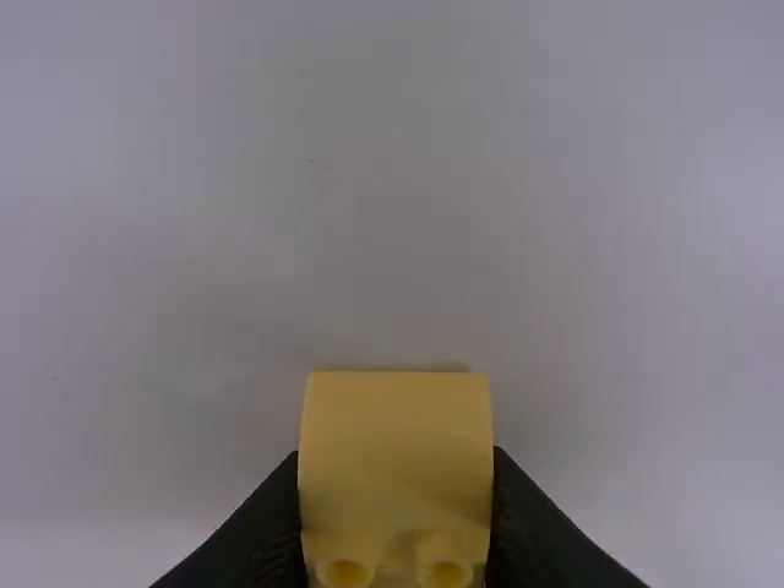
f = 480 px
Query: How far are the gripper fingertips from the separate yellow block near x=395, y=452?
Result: Approx. 0.017 m.
